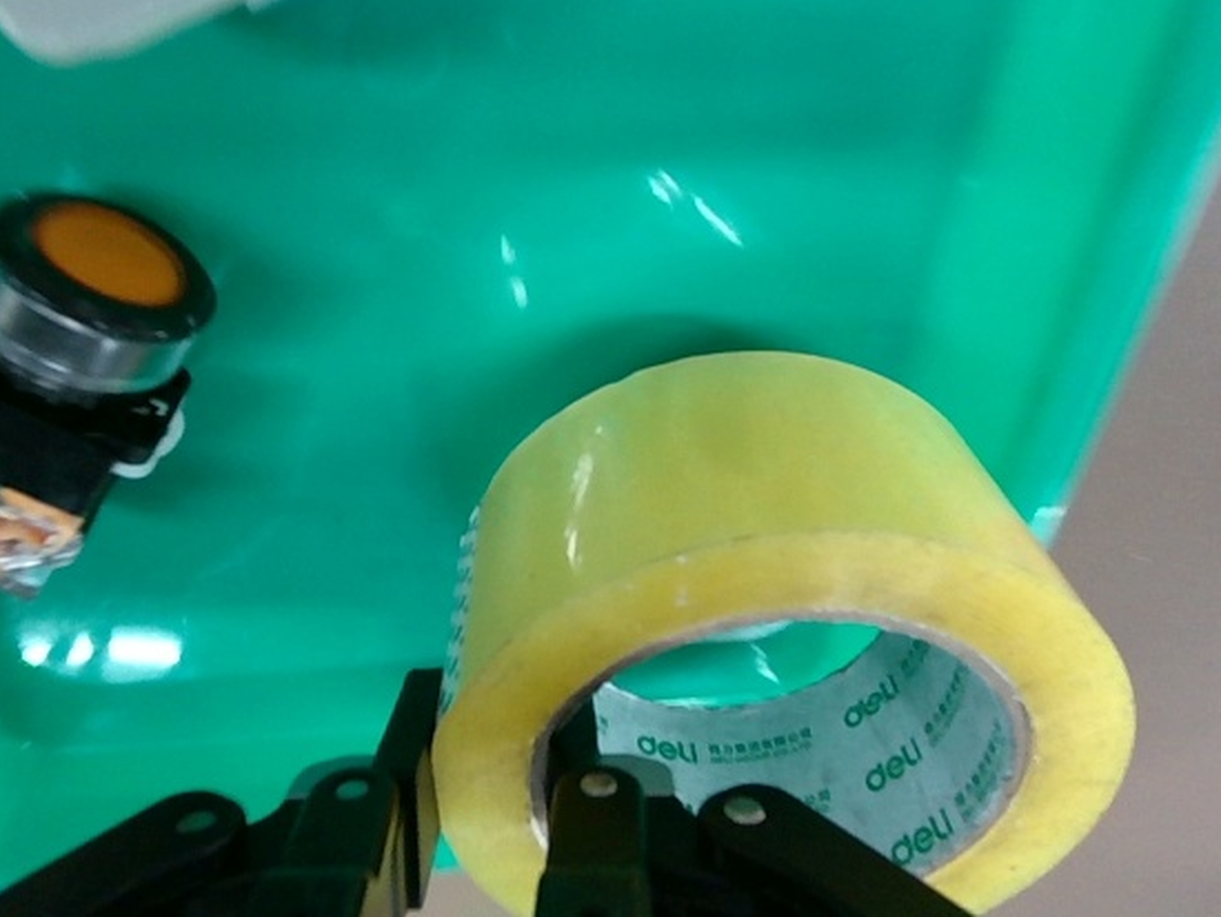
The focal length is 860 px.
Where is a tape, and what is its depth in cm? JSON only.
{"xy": [720, 494], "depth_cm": 11.8}
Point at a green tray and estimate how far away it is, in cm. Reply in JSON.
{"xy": [889, 112], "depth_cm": 15.7}
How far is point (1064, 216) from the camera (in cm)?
15.7
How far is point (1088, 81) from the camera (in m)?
0.147
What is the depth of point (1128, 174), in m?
0.148
